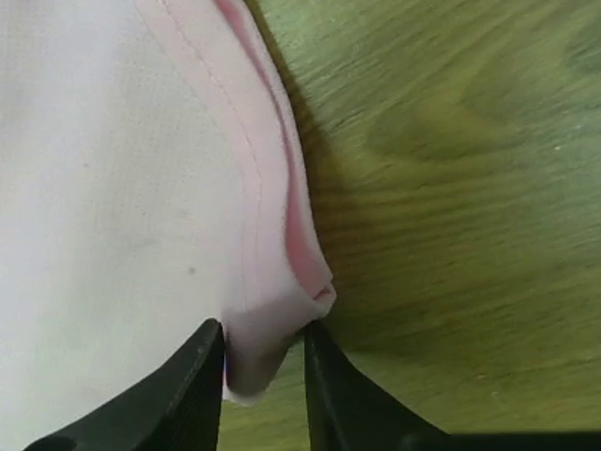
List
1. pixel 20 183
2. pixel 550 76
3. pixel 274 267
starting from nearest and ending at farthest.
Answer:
pixel 550 76
pixel 274 267
pixel 20 183

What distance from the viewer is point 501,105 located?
120 millimetres

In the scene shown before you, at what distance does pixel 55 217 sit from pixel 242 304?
5.7cm

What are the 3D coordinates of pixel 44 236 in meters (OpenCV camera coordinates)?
(-0.070, 0.003, 0.161)

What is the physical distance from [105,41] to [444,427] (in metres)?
0.124

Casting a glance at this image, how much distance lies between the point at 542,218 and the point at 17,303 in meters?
0.144

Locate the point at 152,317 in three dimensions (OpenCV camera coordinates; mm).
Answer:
(-40, 25, 160)

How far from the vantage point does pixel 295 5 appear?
0.405 ft

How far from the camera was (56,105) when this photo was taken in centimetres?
14.6

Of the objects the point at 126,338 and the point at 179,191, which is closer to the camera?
the point at 179,191

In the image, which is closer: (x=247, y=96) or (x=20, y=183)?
(x=247, y=96)

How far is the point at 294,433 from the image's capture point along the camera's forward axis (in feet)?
0.532

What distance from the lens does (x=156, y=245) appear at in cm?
15.1

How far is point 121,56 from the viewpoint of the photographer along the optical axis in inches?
5.36

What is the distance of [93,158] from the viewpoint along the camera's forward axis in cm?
14.8

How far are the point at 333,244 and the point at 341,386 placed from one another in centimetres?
4.7

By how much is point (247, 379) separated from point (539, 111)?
0.092 meters

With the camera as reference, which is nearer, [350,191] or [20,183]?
[350,191]

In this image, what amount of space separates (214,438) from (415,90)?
0.280ft

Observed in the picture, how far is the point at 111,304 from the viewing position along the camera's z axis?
0.162 m

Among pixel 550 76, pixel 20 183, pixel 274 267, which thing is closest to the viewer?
pixel 550 76

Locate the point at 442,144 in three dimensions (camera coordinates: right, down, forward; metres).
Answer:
(0.030, -0.017, 0.125)

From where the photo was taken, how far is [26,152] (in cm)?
15.3
